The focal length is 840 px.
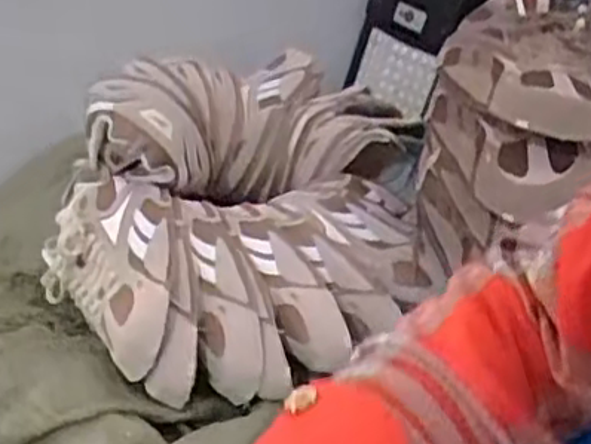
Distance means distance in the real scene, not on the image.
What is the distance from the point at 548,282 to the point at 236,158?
26.94 inches

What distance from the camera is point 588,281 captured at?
282mm

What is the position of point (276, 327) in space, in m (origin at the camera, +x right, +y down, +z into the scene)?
(-0.017, 0.099, 0.786)

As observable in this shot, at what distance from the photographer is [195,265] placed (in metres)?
0.798

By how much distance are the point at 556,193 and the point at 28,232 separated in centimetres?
64.6

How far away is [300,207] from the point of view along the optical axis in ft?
2.923

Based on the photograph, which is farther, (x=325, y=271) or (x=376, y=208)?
(x=376, y=208)

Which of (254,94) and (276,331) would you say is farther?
(254,94)

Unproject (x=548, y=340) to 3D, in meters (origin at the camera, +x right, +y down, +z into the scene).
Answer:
(0.090, 0.042, 0.305)

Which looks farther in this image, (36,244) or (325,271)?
(36,244)

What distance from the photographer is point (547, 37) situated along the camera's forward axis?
810mm

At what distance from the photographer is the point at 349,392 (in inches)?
11.56

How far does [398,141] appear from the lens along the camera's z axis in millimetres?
1063

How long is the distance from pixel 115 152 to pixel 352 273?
276 millimetres

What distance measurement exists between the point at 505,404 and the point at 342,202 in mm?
644

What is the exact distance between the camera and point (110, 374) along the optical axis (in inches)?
31.36

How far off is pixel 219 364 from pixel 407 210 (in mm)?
373

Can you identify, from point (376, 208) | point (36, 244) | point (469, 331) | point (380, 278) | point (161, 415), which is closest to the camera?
point (469, 331)

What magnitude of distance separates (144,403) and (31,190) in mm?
354

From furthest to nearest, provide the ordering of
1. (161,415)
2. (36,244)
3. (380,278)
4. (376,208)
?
1. (36,244)
2. (376,208)
3. (380,278)
4. (161,415)

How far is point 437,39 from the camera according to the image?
1356 millimetres

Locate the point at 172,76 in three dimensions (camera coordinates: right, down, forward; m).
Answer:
(-0.134, -0.159, 0.924)

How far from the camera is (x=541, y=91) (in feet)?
2.498
